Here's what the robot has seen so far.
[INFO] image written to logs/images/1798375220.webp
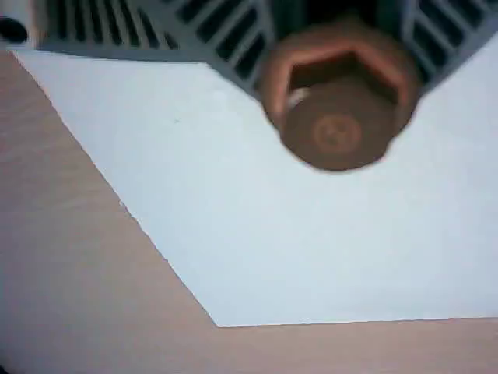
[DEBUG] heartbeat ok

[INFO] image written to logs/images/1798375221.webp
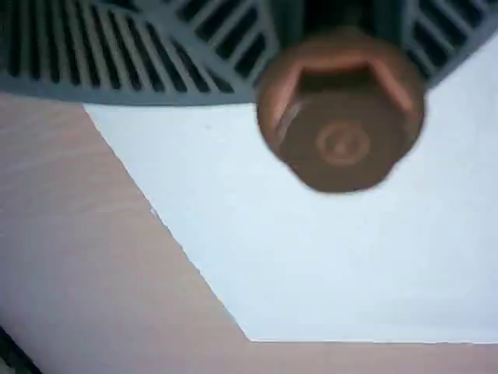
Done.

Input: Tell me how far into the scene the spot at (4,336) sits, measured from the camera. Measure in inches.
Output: About 7 in.
